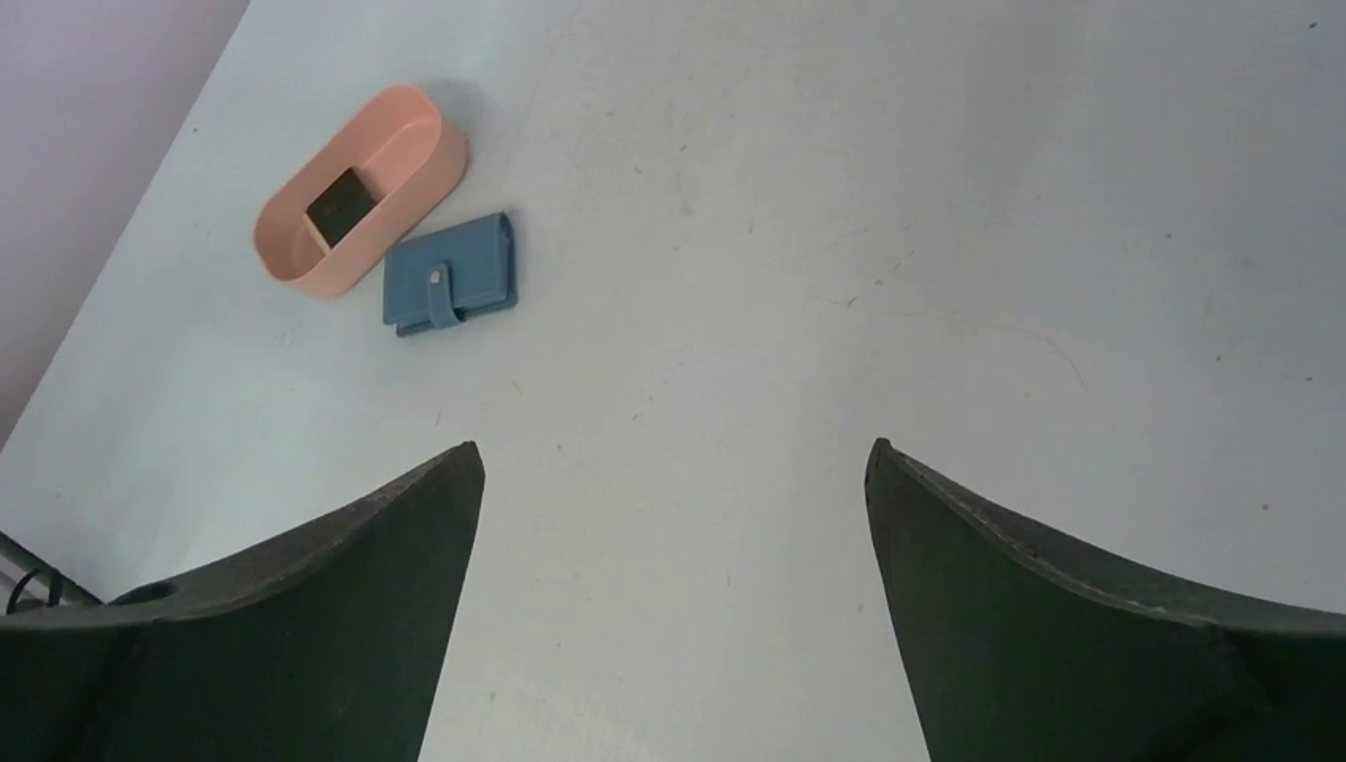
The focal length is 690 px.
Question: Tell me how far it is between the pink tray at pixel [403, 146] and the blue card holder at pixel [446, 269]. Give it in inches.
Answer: About 6 inches apart.

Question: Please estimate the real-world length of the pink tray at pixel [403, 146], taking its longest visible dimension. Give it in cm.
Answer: Maybe 19 centimeters.

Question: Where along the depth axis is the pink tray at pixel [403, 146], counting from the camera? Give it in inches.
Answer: It's 23 inches away.

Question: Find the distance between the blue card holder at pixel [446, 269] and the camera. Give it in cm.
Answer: I'd say 51 centimeters.

